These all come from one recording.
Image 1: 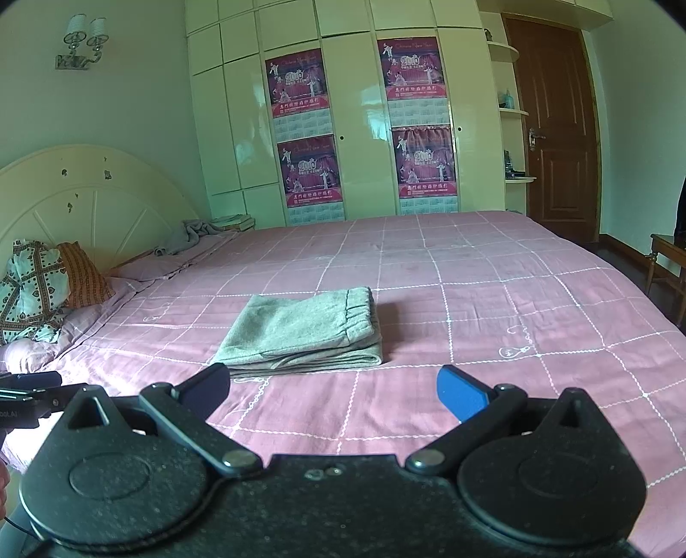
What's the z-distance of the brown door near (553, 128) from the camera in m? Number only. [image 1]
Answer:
2.13
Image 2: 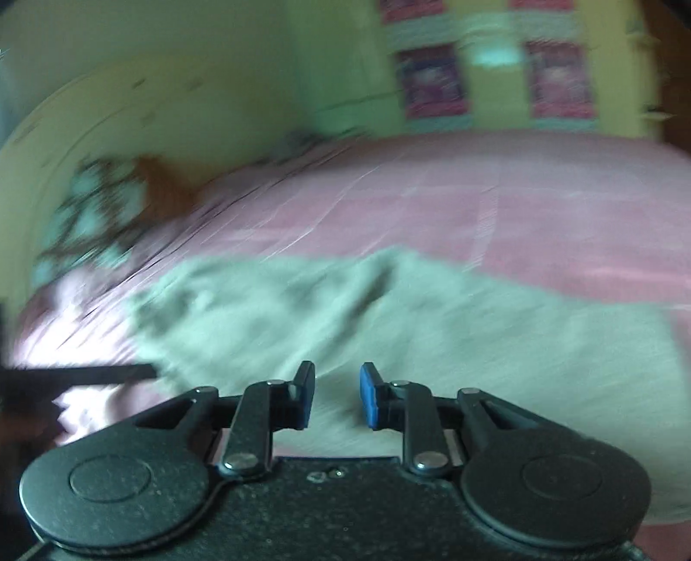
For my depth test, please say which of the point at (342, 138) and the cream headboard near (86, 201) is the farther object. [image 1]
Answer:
point at (342, 138)
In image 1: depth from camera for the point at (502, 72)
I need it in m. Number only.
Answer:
1.92
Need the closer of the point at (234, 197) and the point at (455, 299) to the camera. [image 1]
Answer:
point at (455, 299)
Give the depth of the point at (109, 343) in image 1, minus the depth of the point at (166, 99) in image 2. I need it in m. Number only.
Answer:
-0.29
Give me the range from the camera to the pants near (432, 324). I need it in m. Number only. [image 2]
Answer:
0.25
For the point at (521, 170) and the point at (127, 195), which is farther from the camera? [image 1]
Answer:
point at (521, 170)
